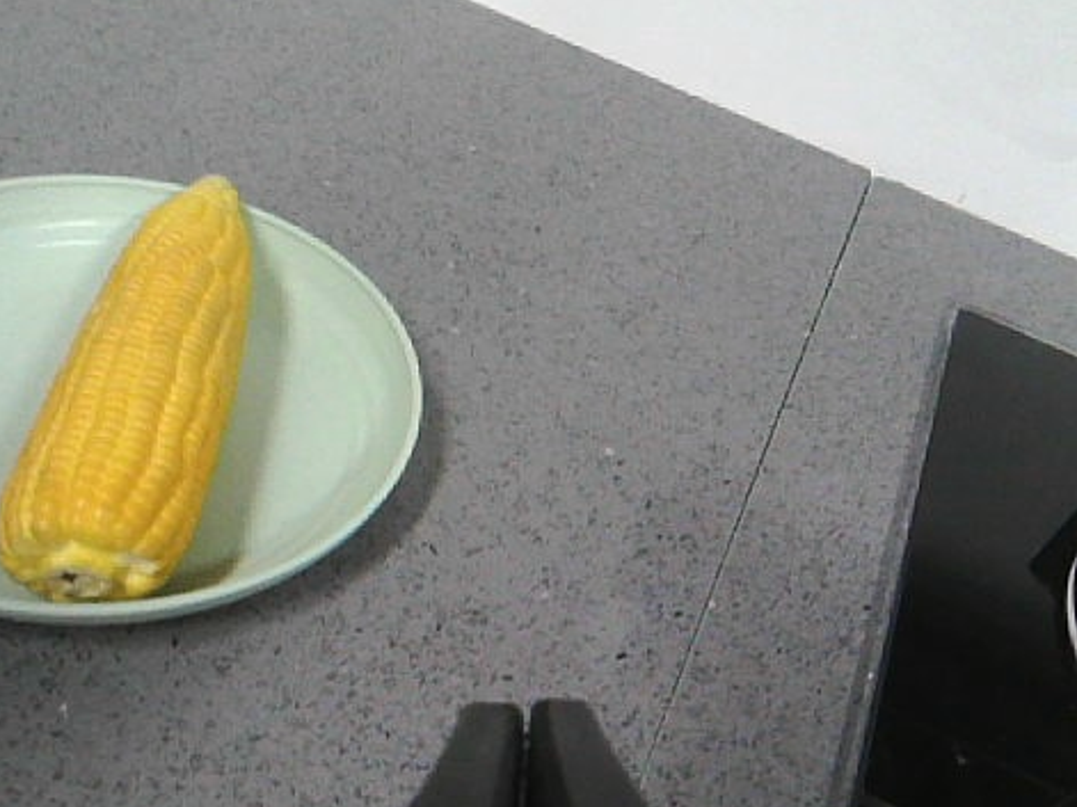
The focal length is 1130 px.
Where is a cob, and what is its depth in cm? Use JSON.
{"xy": [115, 465], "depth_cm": 30.2}
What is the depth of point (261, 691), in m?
0.323
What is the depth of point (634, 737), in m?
0.344
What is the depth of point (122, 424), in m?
0.311
